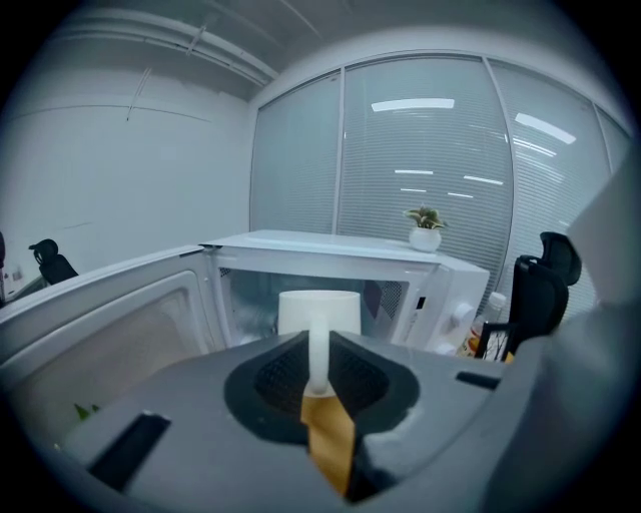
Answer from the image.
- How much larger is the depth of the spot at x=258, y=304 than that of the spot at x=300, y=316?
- Around 10.4 inches, I think.
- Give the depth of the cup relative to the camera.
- It's about 4.9 inches away.
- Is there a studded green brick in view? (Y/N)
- N
